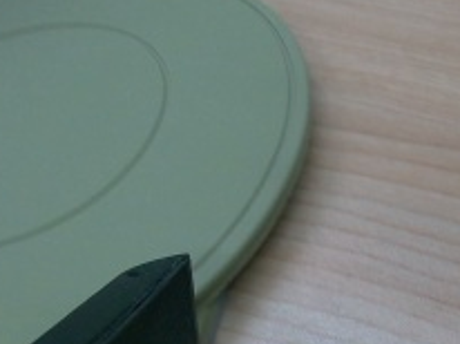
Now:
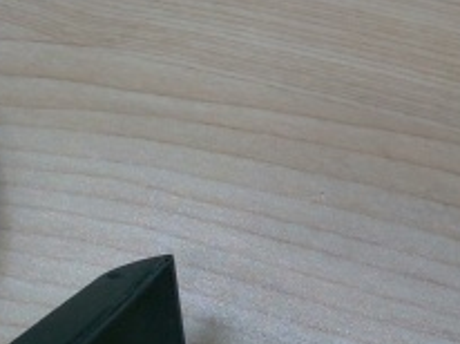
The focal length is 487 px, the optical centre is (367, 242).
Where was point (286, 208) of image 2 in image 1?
out of view
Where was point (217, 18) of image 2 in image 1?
[409, 64]
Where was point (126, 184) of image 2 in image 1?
[346, 215]
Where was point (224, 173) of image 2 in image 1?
[436, 209]
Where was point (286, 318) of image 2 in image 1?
out of view
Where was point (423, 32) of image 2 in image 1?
out of view
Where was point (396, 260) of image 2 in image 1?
out of view
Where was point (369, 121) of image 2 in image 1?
out of view
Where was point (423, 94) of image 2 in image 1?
out of view
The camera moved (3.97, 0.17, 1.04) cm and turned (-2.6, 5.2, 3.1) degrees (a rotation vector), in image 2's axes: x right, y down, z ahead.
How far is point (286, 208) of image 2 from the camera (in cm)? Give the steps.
Same point in image 1: out of view, so can't triangulate
Depth ≈ 11.1 cm
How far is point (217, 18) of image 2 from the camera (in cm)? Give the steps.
Same point in image 1: (409, 64)
Lens distortion: small
Without the rotation = (409, 64) rotated by (2.6, -5.2, -3.1) degrees = (355, 38)
Parallax in x = 355 - 217 = 138 px
Pixels from centre = 355 - 367 = -12 px
Depth = (focal length · move right - pixels from centre · move ahead) / parallax = (487 · 3.97 - (-12) · 1.04) / 138 = (1933.39 - (-12.48)) / 138 = 1945.87 / 138 = 14.1 cm
